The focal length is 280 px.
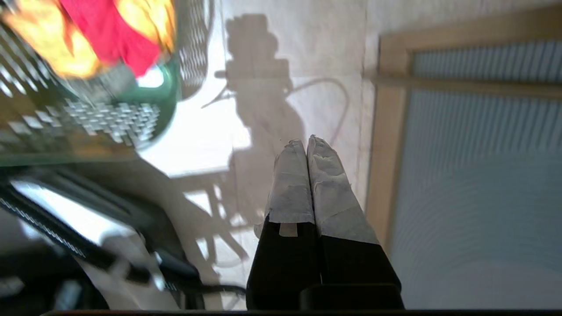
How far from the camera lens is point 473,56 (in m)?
0.455

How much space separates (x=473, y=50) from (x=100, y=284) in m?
0.677

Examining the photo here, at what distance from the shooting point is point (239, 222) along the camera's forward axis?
2.396 feet

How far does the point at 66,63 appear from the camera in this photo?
1.491 ft

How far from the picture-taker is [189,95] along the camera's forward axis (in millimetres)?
614

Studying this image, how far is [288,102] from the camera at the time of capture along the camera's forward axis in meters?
0.675

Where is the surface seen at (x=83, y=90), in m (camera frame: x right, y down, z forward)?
(-0.362, -0.125, 0.517)

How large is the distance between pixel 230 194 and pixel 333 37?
447 mm

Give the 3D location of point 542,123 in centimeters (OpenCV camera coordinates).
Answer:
(36.1, -4.8, 38.5)

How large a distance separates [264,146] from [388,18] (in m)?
0.429

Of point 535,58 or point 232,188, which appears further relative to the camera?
point 232,188

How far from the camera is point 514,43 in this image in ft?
1.270

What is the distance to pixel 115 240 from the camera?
0.417m

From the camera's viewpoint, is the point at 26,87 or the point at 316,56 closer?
the point at 26,87

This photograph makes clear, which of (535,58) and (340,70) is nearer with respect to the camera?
(535,58)

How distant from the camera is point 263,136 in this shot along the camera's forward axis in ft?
2.240

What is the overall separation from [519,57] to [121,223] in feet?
2.026

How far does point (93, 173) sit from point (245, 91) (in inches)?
14.54

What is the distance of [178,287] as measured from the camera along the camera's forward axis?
470 millimetres

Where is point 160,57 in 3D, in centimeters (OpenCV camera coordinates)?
(-18.6, -15.6, 43.7)

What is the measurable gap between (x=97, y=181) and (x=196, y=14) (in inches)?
16.05
